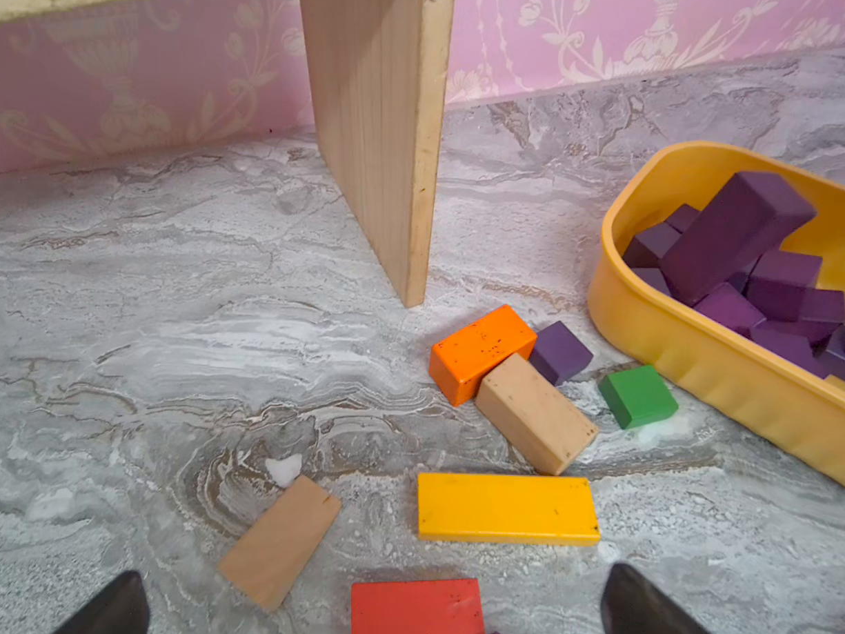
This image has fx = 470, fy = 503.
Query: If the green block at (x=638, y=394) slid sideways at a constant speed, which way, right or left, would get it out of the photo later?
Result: left
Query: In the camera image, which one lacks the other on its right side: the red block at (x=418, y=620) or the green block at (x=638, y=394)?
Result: the green block
